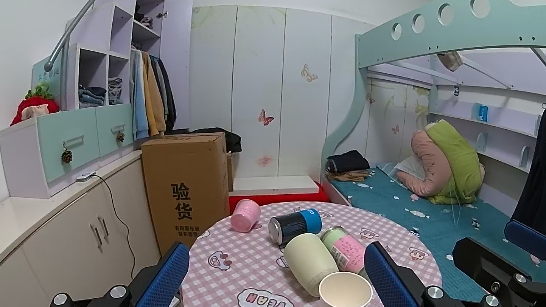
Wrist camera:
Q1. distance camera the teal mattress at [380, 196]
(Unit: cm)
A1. approx. 150.4 centimeters

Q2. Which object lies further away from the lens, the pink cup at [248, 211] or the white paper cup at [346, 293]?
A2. the pink cup

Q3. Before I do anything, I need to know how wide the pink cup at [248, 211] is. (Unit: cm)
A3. approx. 6.5 centimeters

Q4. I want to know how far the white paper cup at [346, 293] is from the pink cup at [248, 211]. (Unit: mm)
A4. approx. 342 millimeters

